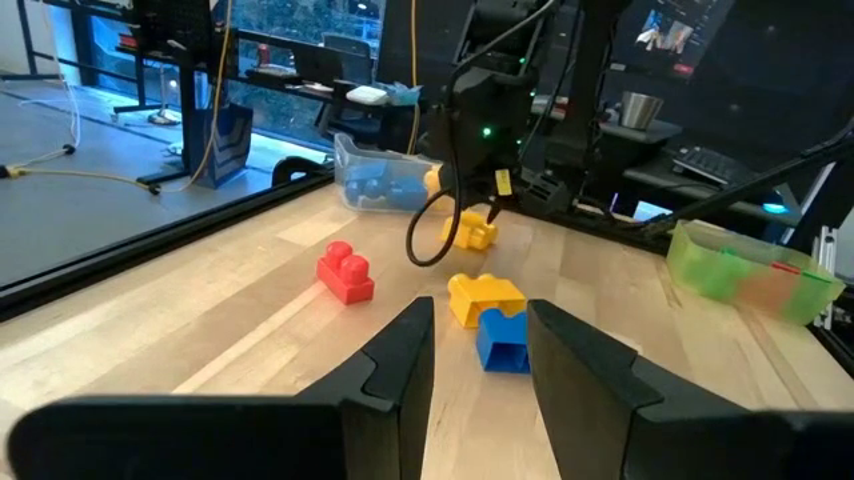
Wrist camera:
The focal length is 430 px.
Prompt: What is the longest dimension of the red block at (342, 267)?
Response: approximately 6.6 centimetres

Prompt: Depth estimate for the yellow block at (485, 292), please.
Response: approximately 41.9 centimetres

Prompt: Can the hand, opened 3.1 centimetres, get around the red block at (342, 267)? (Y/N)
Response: N

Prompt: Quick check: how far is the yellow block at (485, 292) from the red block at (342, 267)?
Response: approximately 14.0 centimetres

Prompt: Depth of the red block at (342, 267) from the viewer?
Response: approximately 41.9 centimetres

